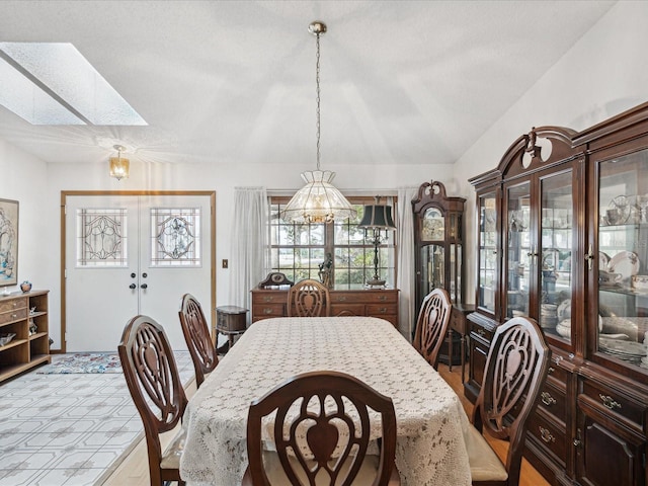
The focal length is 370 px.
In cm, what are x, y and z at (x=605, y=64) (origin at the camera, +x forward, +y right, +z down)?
(221, 169, -107)

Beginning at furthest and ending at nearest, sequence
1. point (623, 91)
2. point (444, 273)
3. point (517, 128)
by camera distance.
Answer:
point (444, 273)
point (517, 128)
point (623, 91)

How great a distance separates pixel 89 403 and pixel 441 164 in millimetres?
4429

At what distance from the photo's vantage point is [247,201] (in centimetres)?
448

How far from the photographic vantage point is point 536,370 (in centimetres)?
140

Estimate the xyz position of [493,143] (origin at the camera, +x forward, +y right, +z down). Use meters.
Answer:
(3.59, 1.65, -0.97)

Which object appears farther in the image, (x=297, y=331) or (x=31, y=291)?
(x=31, y=291)

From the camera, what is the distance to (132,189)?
14.9ft

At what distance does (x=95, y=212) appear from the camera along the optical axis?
4.57 metres

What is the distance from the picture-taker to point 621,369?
1.66 metres

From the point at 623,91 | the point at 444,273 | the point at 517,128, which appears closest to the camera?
the point at 623,91

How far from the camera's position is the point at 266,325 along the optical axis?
107 inches

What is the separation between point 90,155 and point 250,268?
7.48 ft

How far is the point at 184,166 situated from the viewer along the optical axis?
457 cm

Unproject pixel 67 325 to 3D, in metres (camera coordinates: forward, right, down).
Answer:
(4.53, -3.16, 1.02)

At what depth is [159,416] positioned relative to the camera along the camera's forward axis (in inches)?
112

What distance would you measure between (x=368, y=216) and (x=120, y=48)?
8.62 feet

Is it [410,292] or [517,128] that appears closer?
[517,128]

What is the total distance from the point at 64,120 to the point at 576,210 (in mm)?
4354

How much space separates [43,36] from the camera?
2.45 metres

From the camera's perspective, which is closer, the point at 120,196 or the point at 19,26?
the point at 19,26

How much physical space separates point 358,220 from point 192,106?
2404 millimetres

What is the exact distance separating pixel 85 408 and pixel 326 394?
9.91 feet
